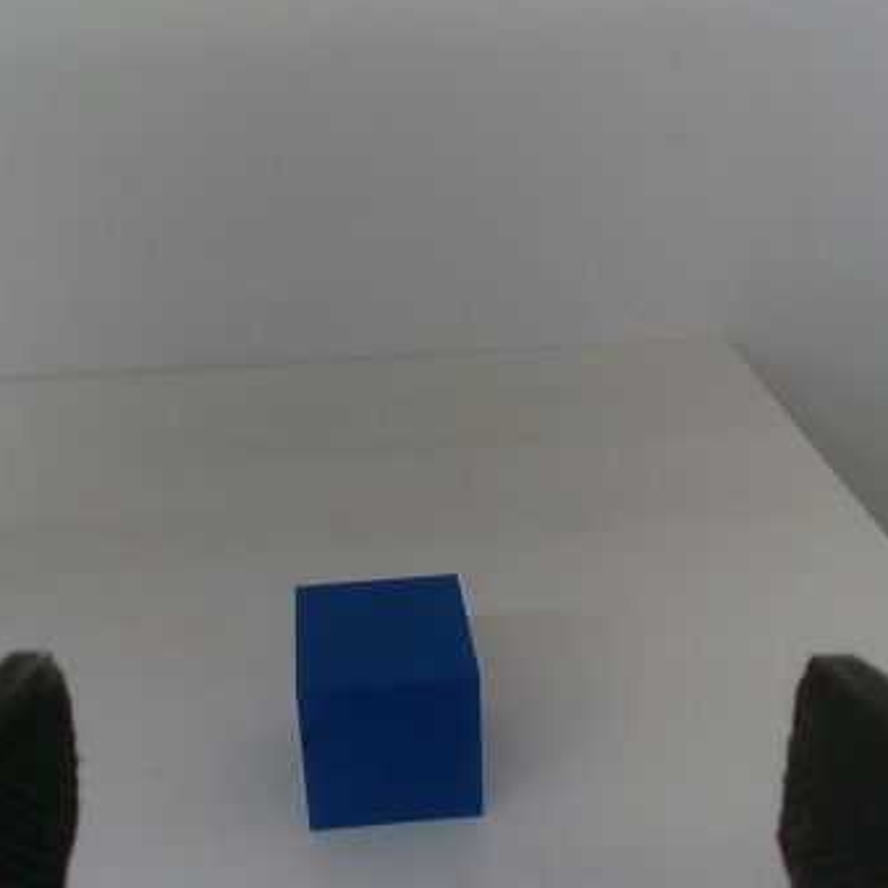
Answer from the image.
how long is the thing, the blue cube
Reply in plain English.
Roughly 0.067 meters at its longest.
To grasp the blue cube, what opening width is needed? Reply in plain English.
Around 0.047 meters, I'd say.
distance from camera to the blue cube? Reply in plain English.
I'd say 0.324 meters.
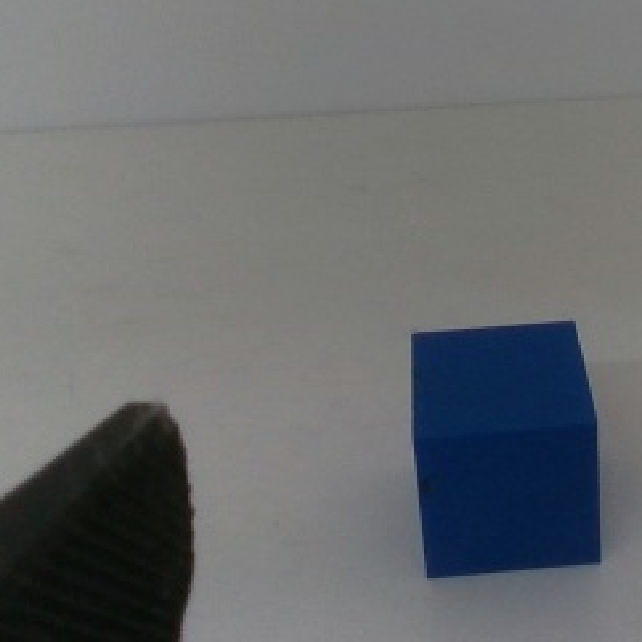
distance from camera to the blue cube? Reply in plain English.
I'd say 0.319 meters.
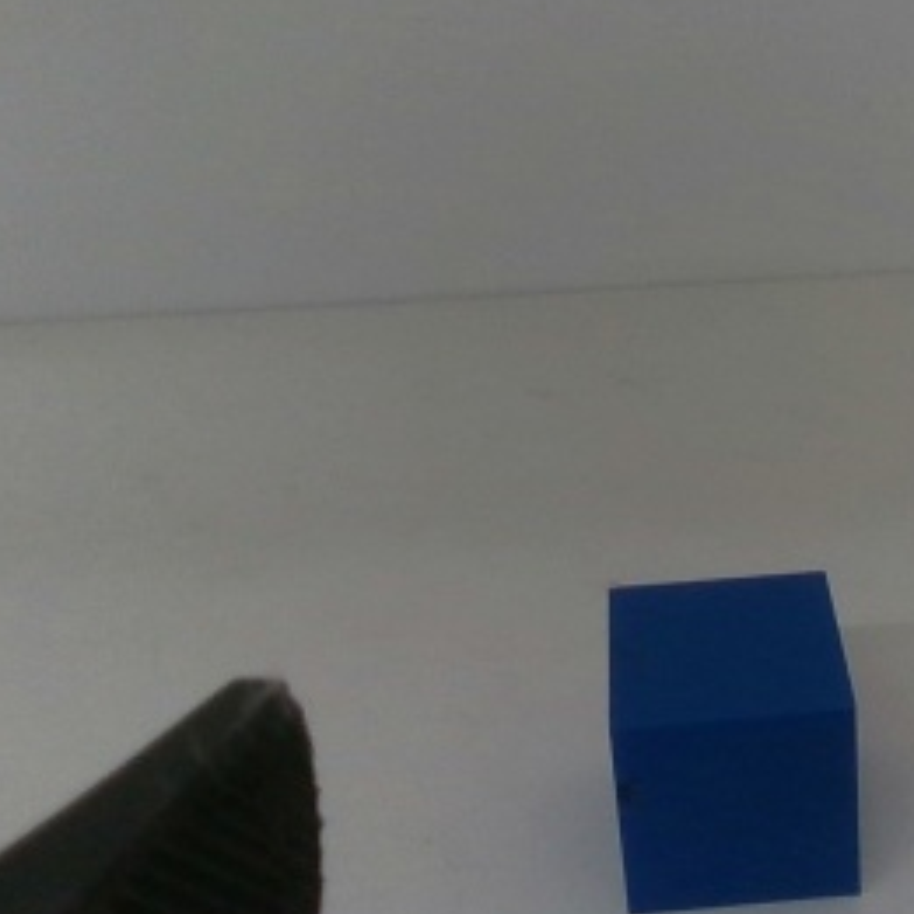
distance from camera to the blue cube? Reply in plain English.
I'd say 0.332 meters.
